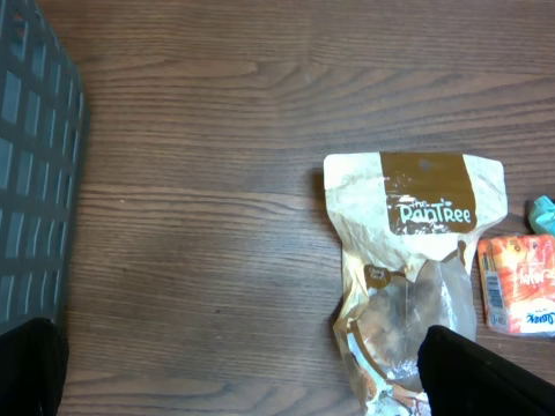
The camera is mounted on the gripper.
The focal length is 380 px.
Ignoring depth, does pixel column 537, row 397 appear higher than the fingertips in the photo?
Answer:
no
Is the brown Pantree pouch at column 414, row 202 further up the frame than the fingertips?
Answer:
yes
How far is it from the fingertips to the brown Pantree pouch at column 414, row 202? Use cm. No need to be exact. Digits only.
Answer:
22
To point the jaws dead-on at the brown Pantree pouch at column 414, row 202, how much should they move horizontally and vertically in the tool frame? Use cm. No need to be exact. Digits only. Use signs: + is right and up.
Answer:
(13, -4)
